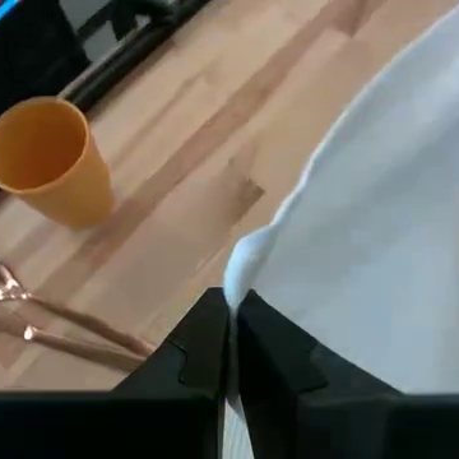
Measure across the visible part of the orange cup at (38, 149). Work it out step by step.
Actual span ≈ 10.7 cm
Endpoints: (18, 103), (72, 227)
Apparent span = √((72 - 18)² + (227 - 103)²) = 135 px
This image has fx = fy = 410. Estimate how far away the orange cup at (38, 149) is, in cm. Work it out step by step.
Depth = focal length · actual span / apparent span = 410 · 10.7 / 135 = 32.5 cm
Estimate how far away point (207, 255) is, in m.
0.36
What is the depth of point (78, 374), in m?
0.34
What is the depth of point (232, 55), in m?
0.43
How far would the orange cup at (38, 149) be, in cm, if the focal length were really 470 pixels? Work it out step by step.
Depth = focal length · actual span / apparent span = 470 · 10.7 / 135 = 37.3 cm
